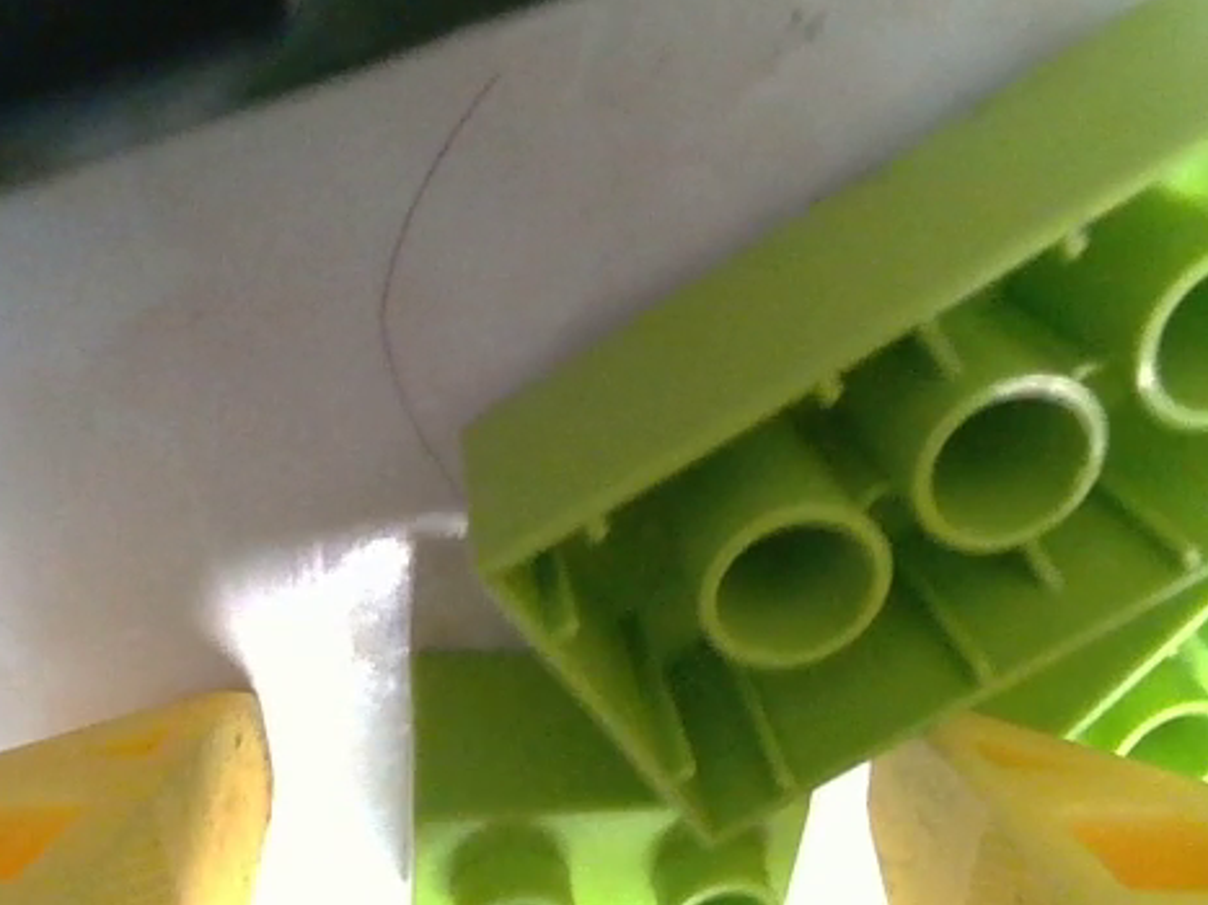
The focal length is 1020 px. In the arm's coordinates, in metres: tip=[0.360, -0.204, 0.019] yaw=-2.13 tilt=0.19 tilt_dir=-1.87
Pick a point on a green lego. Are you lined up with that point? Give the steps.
Green lego: pixel (1051, 368)
Spot straight below the gripper: (573, 746)
Gap right in the image ≈ 0.027 m
Gap up in the image ≈ 0.044 m
Image right, in the arm's axes = (cos(yaw), sin(yaw)) = (cos(-2.13), sin(-2.13)) = (-0.531, -0.848)
Image up, in the arm's axes = (-sin(yaw), cos(yaw)) = (0.848, -0.531)
Move = gap right × image right + gap up × image up = 0.027 × (-0.531, -0.848) + 0.044 × (0.848, -0.531) = (0.023, -0.046) m
New position = tip + move = (0.360, -0.204) + (0.023, -0.046) = (0.383, -0.250) m
Distance to move = √(0.023² + (-0.046)²) = 0.051 m
Lined up (within 0.02 m)? 0.051 ≥ 0.02, so no
